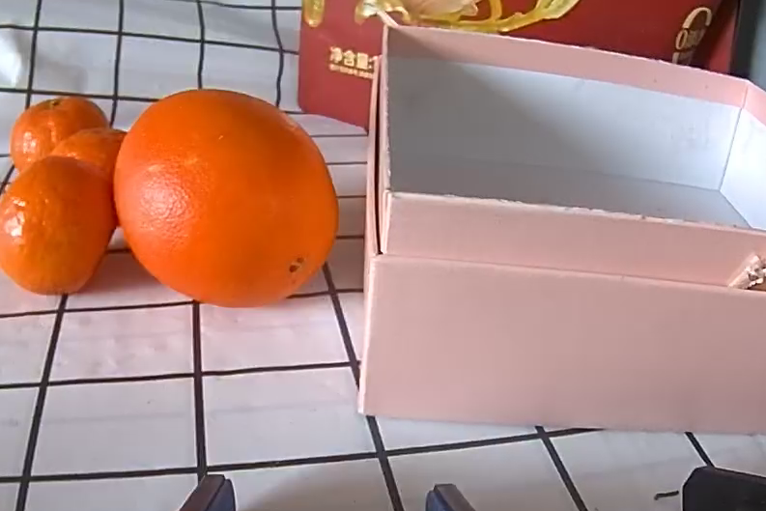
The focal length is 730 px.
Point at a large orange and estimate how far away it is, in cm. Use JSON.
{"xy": [225, 192], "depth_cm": 20.7}
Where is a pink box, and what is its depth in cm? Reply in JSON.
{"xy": [568, 210], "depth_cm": 16.7}
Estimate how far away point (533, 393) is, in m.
0.198
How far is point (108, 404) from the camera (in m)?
0.205
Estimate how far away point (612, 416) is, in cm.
20.1
